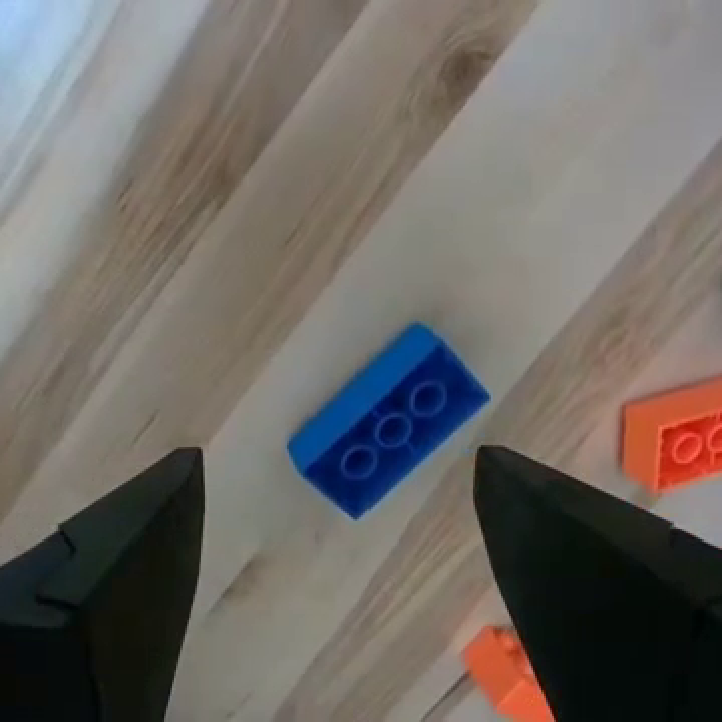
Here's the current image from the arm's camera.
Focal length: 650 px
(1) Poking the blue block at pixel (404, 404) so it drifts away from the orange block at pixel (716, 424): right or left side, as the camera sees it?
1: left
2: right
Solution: 2
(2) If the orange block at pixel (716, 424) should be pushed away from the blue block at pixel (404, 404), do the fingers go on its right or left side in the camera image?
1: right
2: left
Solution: 2
